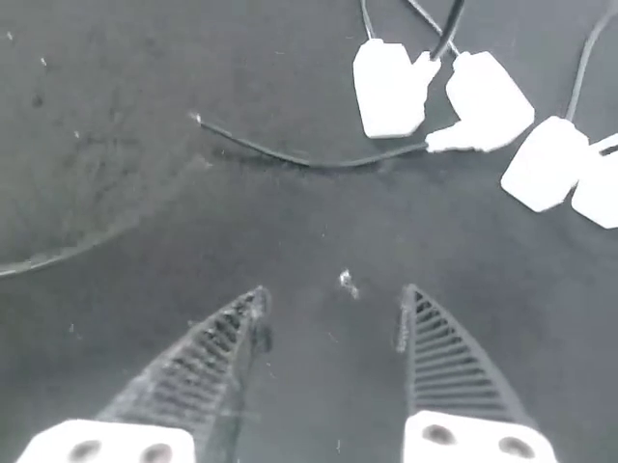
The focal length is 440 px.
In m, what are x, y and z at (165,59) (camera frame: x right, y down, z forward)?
(-0.070, -0.084, 0.224)

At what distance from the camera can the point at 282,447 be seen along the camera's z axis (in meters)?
0.193

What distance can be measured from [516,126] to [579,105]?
0.064 meters

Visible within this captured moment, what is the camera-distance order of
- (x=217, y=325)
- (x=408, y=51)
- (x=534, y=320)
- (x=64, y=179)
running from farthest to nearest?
(x=408, y=51) → (x=534, y=320) → (x=64, y=179) → (x=217, y=325)

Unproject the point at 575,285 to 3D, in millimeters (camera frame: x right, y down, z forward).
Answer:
(147, 33, 238)

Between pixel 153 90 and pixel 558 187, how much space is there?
0.219 metres

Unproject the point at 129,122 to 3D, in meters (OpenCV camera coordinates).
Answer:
(-0.084, -0.050, 0.213)

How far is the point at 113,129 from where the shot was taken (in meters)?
0.211

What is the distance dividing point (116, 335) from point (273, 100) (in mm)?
136

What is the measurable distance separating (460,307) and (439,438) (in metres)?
0.158

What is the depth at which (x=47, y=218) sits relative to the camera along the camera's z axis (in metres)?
0.196

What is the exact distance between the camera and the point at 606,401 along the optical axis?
22.6 centimetres

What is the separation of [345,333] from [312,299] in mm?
22

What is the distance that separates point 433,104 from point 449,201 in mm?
57

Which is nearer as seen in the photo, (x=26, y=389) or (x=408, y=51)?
(x=26, y=389)

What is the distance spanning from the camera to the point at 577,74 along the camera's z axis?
27.2 centimetres

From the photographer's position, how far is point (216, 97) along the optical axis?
224 millimetres

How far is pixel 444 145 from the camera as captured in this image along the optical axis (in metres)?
0.233

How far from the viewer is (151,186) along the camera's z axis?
0.208 m

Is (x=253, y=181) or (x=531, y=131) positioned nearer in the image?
(x=253, y=181)

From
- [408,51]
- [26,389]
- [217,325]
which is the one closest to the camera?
[217,325]

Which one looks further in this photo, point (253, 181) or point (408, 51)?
point (408, 51)

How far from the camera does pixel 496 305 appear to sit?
0.227m
